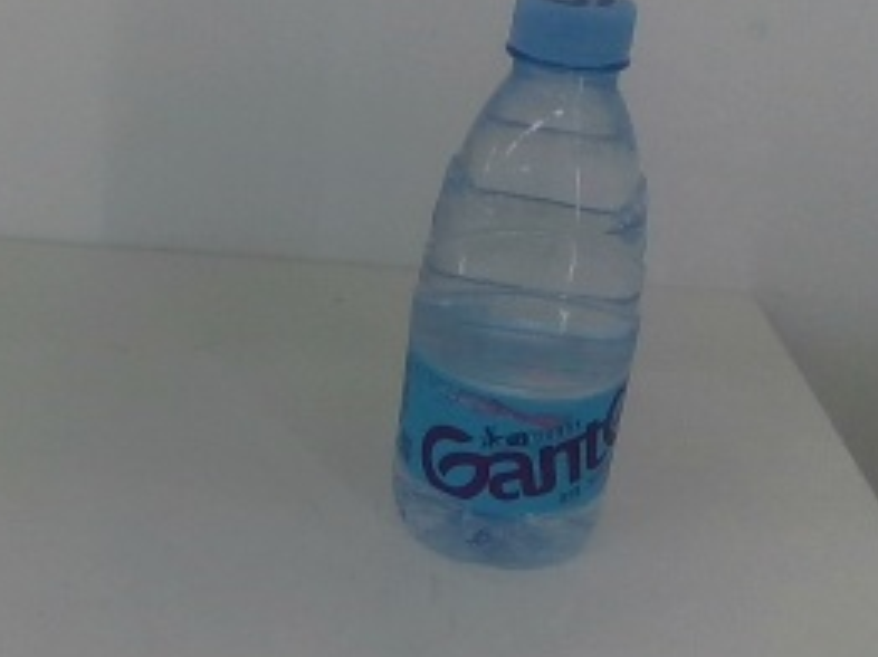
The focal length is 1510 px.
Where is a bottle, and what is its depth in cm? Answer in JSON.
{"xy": [524, 279], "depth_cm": 40.7}
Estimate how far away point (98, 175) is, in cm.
61.9
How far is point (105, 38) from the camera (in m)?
0.59
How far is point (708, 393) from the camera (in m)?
0.56
